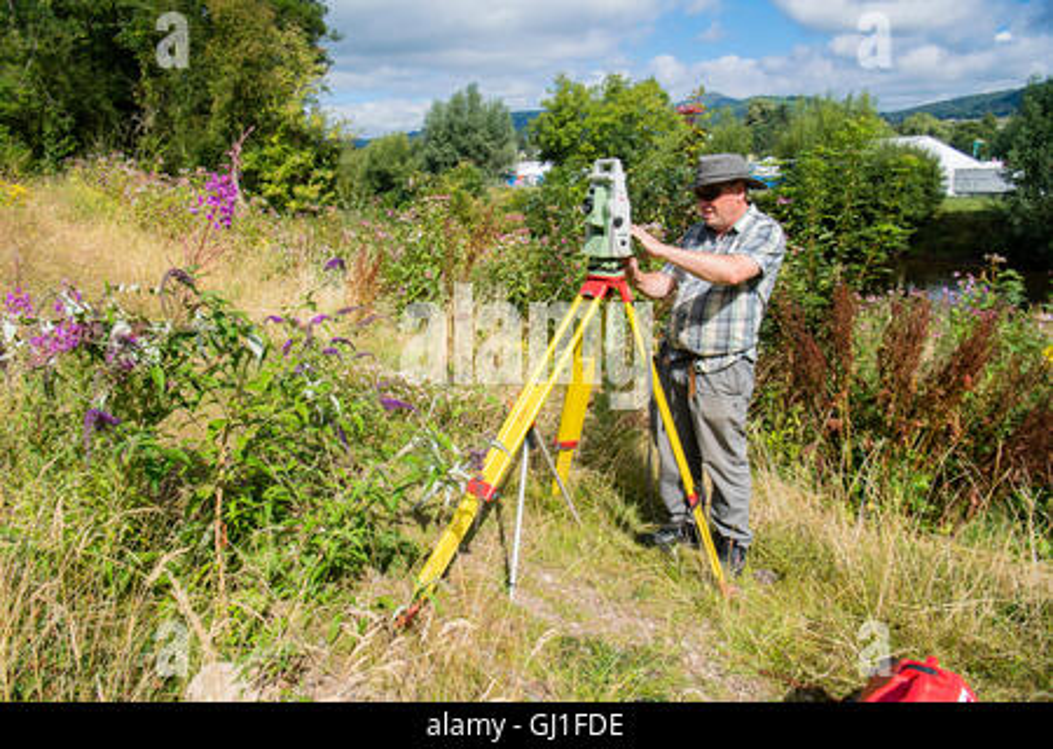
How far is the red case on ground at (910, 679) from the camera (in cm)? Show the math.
Opposite edges: (858, 697), (977, 697)
True size ≈ 31.7 cm
Size in the image = 977 − 858 = 119 px
Focal length ≈ 640 px
Depth = focal length × true size / size in the image = 640 × 31.7 / 119 = 170.5 cm
